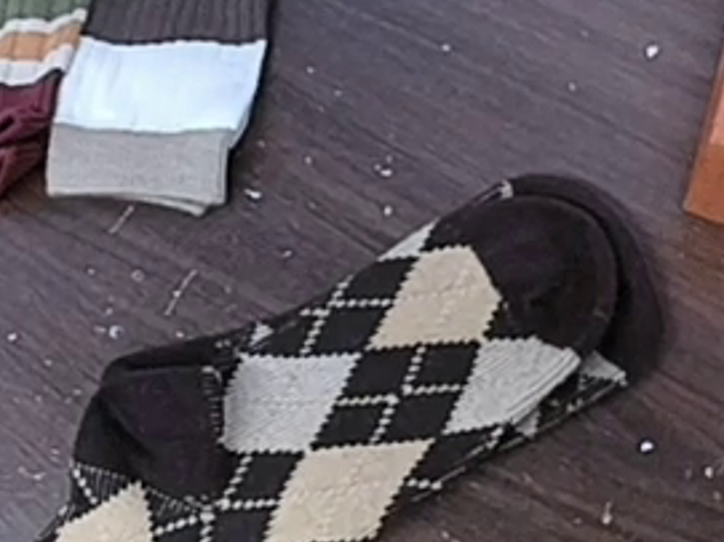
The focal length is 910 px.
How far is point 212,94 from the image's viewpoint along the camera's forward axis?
331mm

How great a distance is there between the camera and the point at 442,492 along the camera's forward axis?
0.900 feet

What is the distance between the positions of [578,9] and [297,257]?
0.487 feet

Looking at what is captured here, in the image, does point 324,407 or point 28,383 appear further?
point 28,383

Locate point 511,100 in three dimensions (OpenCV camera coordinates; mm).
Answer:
(55, -63, 328)

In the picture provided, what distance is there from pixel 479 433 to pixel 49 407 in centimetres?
14.5

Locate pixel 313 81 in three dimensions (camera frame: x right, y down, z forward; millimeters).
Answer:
(-19, -72, 340)

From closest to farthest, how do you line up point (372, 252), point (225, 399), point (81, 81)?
point (225, 399) < point (372, 252) < point (81, 81)

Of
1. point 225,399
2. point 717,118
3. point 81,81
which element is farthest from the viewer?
point 81,81

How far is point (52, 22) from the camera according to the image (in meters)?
0.354

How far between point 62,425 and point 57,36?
0.517 ft

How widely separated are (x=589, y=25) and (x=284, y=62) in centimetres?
12.0

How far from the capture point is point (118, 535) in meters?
0.267

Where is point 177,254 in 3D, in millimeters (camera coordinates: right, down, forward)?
(-65, -5, 318)

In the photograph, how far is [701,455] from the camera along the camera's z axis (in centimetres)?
26.8

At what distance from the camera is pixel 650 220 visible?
302 mm

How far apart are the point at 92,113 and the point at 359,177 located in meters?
0.106

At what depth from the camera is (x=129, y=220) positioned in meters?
0.325

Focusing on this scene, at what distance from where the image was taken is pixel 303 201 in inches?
12.60

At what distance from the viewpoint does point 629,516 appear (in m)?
0.264

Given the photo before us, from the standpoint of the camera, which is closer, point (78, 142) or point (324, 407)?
point (324, 407)

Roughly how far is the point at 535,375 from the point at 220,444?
0.097m

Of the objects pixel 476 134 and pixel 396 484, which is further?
pixel 476 134
